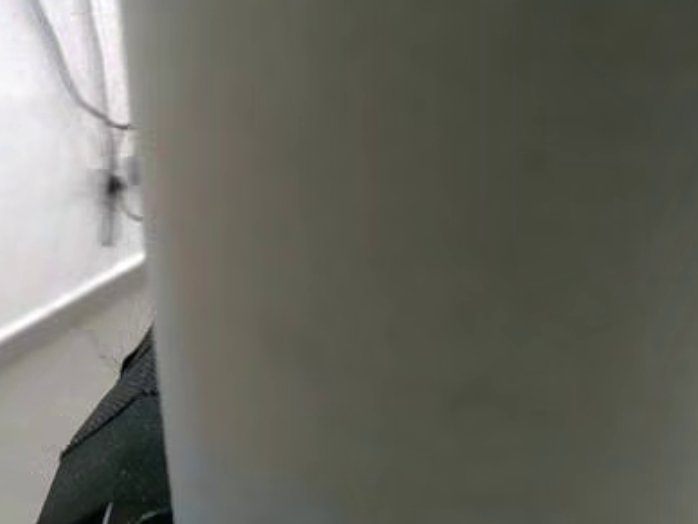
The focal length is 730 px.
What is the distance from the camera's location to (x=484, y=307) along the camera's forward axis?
4.9 centimetres

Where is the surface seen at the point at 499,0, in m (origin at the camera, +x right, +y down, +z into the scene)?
(0.009, -0.015, 0.041)

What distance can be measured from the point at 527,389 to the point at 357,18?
0.090ft

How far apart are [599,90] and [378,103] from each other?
13mm

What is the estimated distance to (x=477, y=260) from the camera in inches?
1.86

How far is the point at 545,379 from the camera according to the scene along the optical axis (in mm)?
51

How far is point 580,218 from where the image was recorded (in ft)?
0.151

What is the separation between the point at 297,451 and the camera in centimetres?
5.7

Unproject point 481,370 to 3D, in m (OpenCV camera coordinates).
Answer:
(0.009, 0.007, 0.051)

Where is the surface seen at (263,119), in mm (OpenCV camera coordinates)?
(-6, -9, 46)

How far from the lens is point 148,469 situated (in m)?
0.068

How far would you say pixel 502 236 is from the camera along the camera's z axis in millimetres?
46

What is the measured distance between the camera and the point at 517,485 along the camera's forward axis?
5.5 centimetres

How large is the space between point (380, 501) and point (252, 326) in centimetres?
1.7

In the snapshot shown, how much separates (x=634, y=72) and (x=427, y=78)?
1.2cm

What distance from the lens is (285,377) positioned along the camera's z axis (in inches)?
2.12

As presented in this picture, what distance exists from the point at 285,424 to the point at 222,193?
0.061ft

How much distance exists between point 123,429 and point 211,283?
0.095 ft
